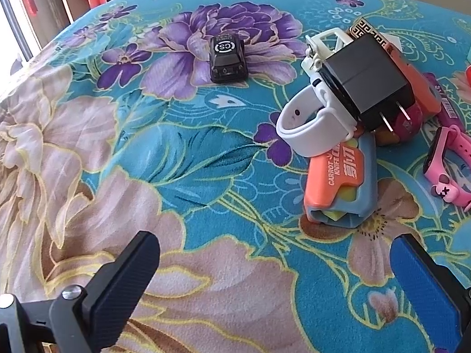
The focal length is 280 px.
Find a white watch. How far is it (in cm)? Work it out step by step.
Position in the image: (311, 138)
Endpoints: (285, 142), (338, 99)
Apparent size = √((338 - 285)² + (142 - 99)²) = 68 px
Physical size ≈ 3.9 cm
Distance = focal length × physical size / apparent size = 280 × 3.9 / 68 = 16.1 cm
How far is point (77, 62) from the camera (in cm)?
24.9
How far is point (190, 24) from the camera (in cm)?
31.3
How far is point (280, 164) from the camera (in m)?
0.18
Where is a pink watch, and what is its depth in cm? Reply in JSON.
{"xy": [452, 138], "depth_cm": 18.0}
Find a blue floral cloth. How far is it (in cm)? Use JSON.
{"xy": [266, 314], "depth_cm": 11.9}
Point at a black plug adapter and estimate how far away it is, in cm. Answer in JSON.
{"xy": [361, 73], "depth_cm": 15.9}
